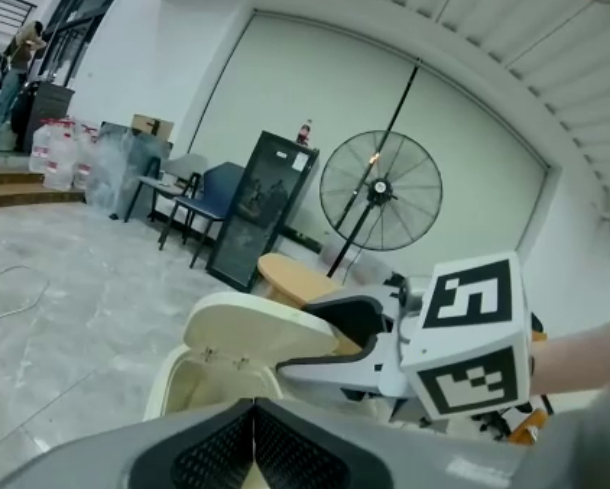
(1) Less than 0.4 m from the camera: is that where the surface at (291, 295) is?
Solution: No.
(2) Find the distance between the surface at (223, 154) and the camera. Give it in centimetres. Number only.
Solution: 211.2
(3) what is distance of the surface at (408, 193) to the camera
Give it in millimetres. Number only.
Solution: 1427
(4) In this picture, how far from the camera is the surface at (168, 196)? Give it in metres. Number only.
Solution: 1.519
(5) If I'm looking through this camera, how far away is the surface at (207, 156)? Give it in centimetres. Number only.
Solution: 212.6
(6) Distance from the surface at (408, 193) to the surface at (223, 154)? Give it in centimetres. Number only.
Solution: 171.9
